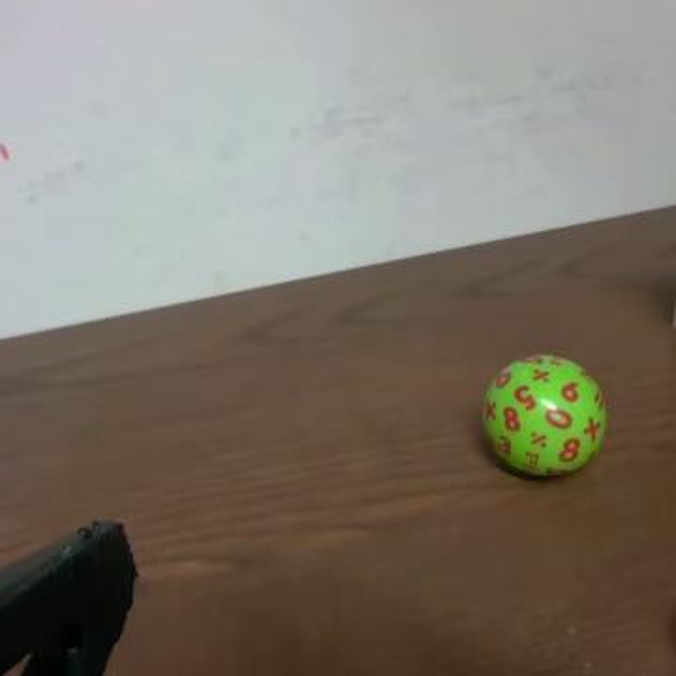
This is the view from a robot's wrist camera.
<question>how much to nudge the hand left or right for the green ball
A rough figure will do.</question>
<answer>It's 69 mm to the right.</answer>
